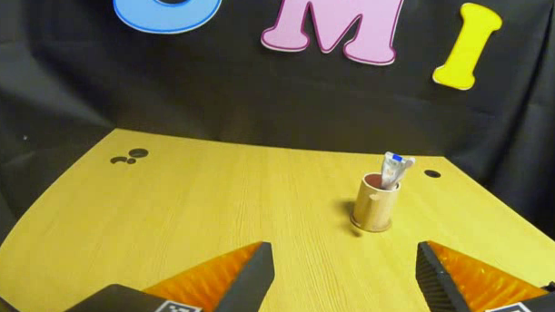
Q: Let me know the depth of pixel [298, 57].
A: 648 mm
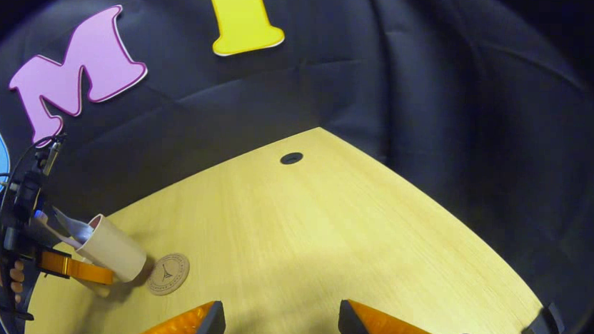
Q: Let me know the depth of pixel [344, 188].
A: 366 mm
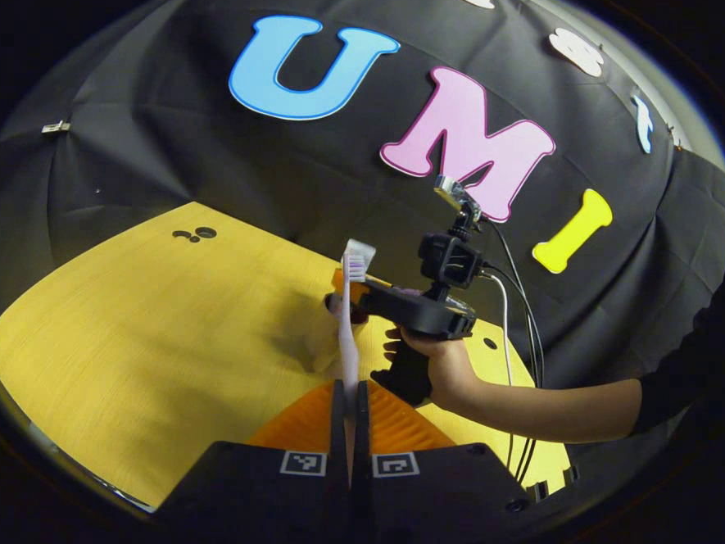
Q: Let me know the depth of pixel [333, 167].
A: 507 mm
